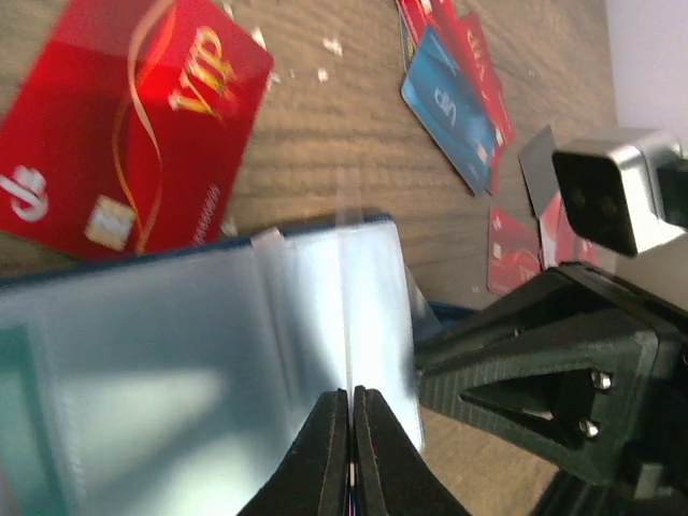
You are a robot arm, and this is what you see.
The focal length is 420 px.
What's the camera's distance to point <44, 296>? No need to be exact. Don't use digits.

Three inches

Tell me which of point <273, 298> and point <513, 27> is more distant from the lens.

Point <513, 27>

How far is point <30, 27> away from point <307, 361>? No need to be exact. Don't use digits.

Four inches

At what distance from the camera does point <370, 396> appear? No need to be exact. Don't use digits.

Three inches

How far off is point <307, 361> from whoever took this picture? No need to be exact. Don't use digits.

Five inches

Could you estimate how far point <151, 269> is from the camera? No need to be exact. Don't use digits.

Four inches

